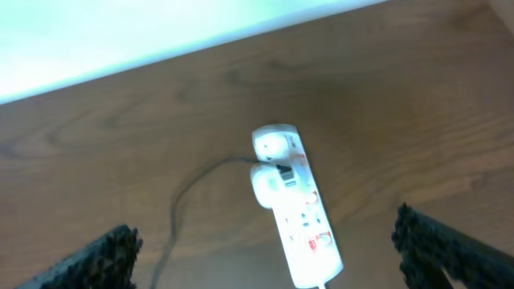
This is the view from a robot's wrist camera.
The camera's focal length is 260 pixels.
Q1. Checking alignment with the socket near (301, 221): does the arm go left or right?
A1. right

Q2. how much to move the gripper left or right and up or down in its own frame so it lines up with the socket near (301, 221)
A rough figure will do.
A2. right: 6 centimetres, down: 17 centimetres

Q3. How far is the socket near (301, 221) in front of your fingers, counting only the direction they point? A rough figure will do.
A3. about 20 centimetres

